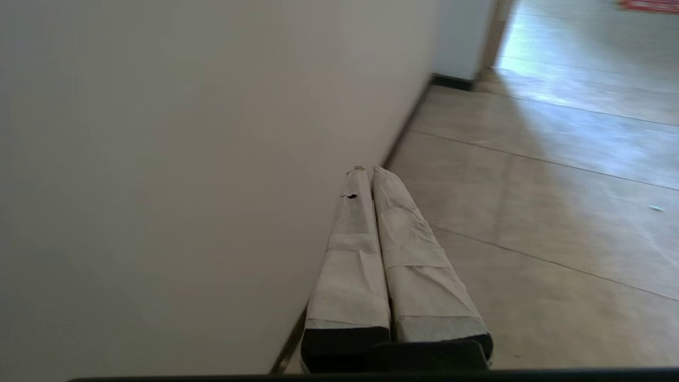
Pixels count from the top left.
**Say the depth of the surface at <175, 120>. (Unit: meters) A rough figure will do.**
approx. 0.31 m

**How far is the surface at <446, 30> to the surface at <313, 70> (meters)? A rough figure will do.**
approx. 1.03 m

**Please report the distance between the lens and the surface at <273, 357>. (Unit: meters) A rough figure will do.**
approx. 0.67 m

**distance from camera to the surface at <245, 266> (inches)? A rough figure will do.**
approx. 19 in

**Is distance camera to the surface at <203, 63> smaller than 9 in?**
no

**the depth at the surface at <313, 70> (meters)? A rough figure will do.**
approx. 0.51 m

